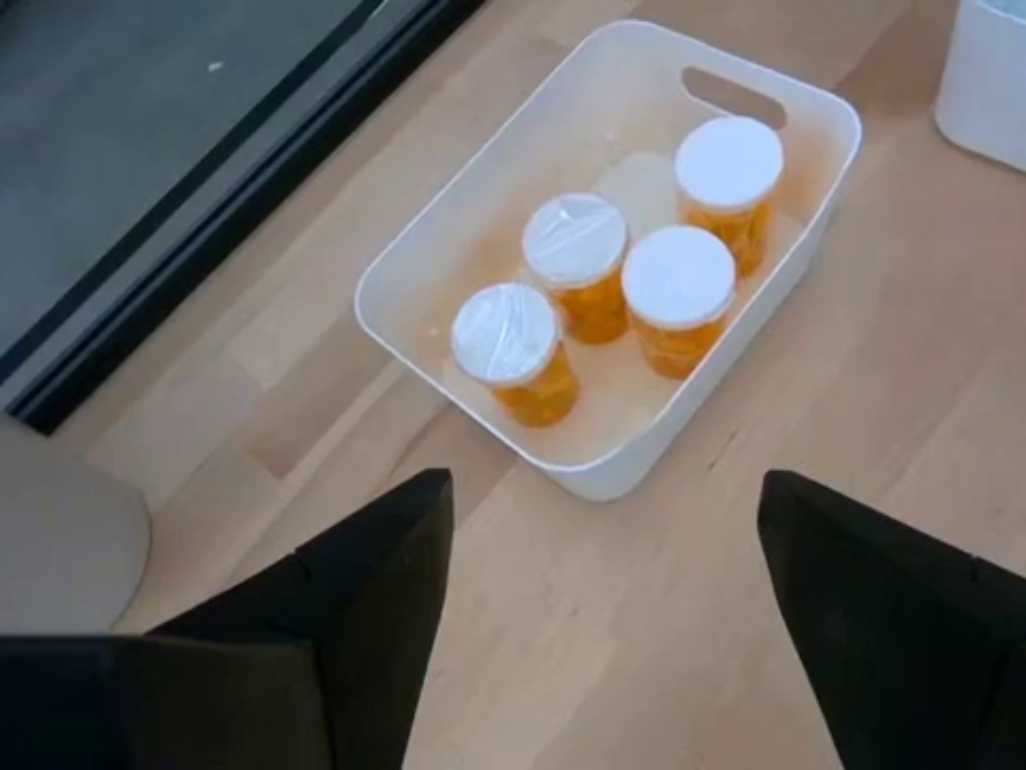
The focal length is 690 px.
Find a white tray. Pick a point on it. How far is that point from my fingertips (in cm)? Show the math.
Where the fingertips would meet: at (604, 513), depth ≈ 11.0 cm
White tray: at (593, 131), depth ≈ 36.7 cm
Forward = object depth - fingertip depth = 36.7 - 11.0 = 25.7 cm
Right of the fingertips ≈ 1.8 cm
Down from the fingertips ≈ -15.8 cm
Total distance = √(forward² + right² + down²) = √(25.7² + 1.8² + (-15.8)²) = 30.2 cm
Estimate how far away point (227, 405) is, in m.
0.396
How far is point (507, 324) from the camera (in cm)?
29.1
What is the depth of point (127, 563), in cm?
35.3
